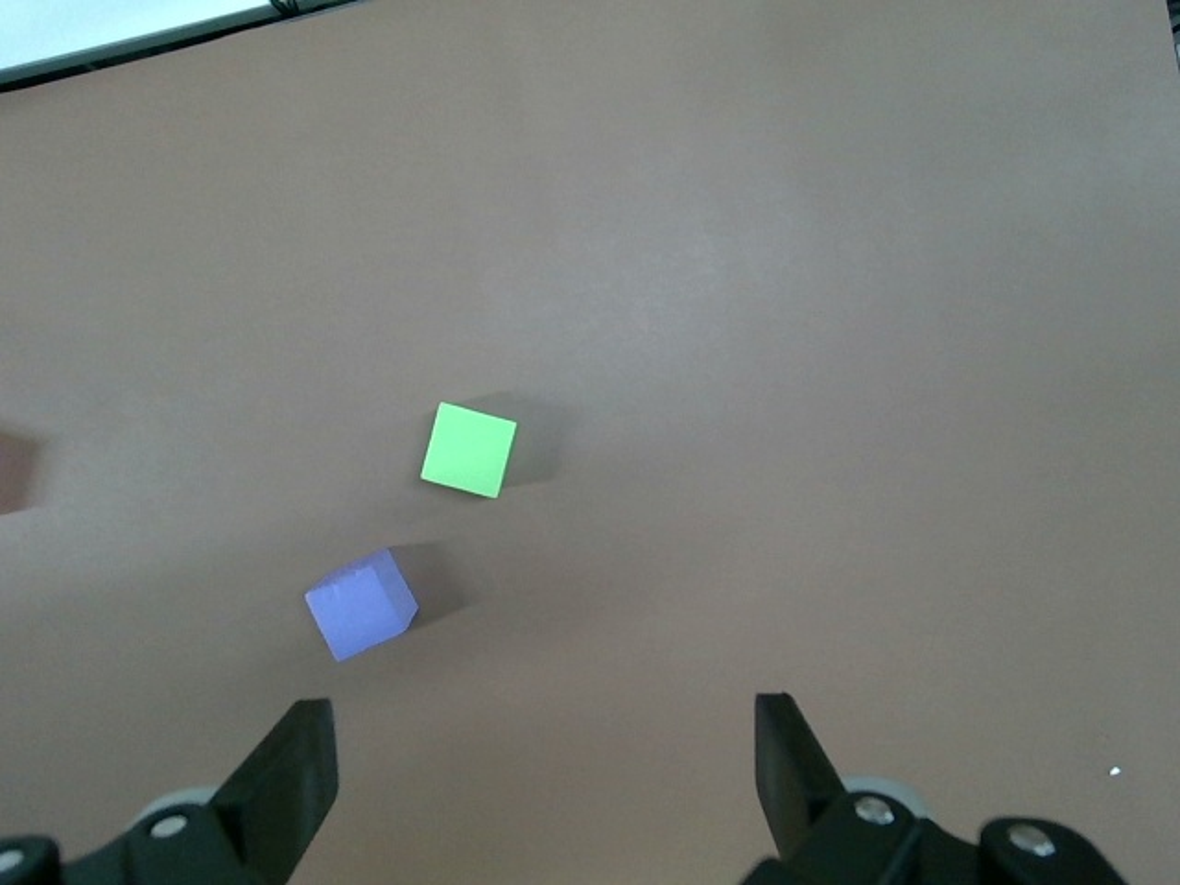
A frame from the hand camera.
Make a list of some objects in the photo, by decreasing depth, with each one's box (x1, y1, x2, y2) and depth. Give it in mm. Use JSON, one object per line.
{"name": "blue cube", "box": [306, 549, 419, 662], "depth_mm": 545}
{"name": "green cube", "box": [420, 404, 516, 498], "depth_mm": 545}

